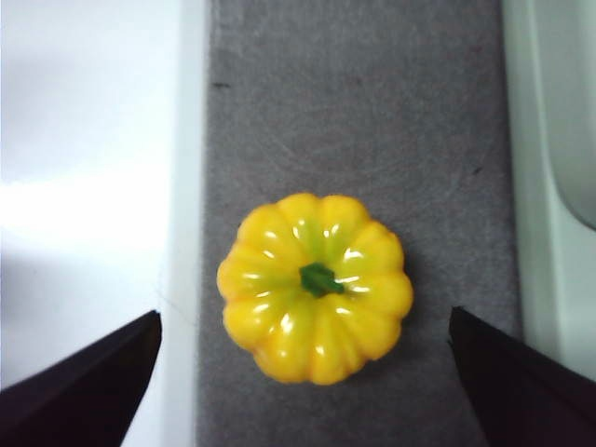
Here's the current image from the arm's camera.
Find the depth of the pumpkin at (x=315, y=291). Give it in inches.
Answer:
Maybe 6.3 inches.
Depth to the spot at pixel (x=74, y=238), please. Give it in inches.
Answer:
It's roughly 8.5 inches from the lens.
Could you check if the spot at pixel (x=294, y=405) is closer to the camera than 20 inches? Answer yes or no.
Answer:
Yes
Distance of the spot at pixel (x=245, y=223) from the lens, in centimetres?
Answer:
It's 17.0 centimetres away.
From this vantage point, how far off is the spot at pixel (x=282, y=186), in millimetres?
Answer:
219 millimetres or so.
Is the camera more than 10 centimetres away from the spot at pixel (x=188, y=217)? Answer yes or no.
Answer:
Yes
